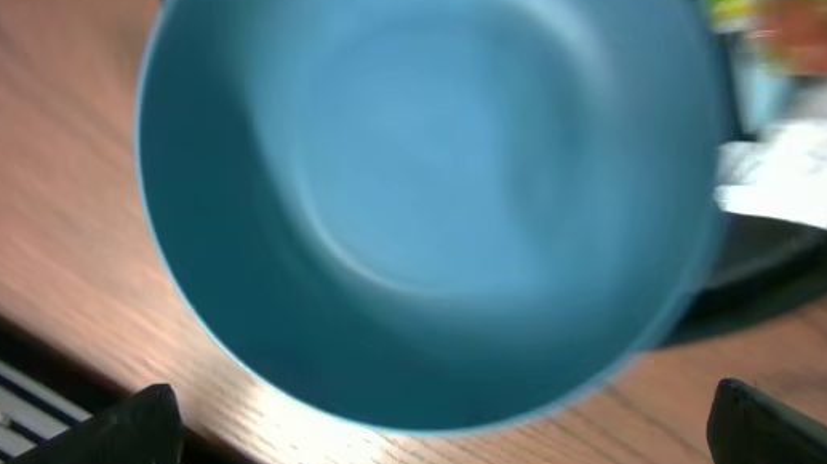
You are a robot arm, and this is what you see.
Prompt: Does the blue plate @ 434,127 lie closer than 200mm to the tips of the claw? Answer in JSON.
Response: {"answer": true}

